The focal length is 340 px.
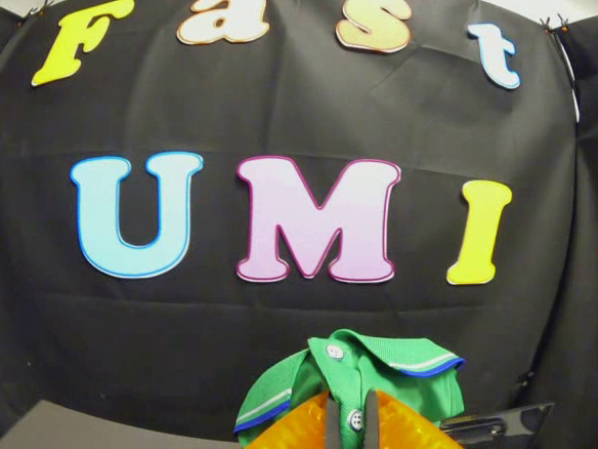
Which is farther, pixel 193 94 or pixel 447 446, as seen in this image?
pixel 193 94

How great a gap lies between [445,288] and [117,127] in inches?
35.92

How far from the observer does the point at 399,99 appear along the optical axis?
72.7 centimetres

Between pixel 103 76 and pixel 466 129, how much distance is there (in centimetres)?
94.3

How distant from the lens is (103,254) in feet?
2.28

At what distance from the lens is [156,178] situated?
70.0 centimetres

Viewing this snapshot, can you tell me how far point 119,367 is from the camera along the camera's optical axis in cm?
70.5

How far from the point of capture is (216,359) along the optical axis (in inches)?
28.31

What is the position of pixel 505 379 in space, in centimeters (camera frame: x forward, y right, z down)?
(74.4, 59.2, 51.6)

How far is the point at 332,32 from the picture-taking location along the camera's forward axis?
0.72 metres

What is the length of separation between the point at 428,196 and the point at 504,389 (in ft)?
2.31

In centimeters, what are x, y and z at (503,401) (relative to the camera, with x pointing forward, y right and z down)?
(74.2, 60.5, 61.2)

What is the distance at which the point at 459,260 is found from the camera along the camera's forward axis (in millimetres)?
739

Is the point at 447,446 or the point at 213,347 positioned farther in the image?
the point at 213,347

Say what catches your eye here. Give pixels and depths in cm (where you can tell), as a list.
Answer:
- small green polo shirt (358, 367)
- black cloth wall (307, 122): 72.0 cm

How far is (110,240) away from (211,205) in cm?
26.5

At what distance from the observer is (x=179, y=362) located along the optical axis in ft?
2.34
